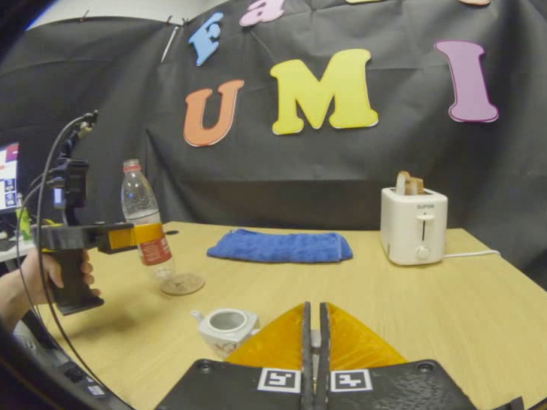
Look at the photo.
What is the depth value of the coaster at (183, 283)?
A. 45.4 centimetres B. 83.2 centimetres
A. 45.4 centimetres
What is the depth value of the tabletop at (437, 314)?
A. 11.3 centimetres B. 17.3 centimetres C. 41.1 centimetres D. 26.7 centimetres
D. 26.7 centimetres
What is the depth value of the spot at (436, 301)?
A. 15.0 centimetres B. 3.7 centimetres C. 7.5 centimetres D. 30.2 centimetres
D. 30.2 centimetres
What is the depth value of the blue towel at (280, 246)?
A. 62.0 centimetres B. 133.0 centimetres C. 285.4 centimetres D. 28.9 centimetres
A. 62.0 centimetres
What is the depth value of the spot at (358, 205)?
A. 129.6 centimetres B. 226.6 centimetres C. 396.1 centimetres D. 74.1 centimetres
D. 74.1 centimetres
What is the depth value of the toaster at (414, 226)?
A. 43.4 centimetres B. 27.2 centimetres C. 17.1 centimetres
A. 43.4 centimetres
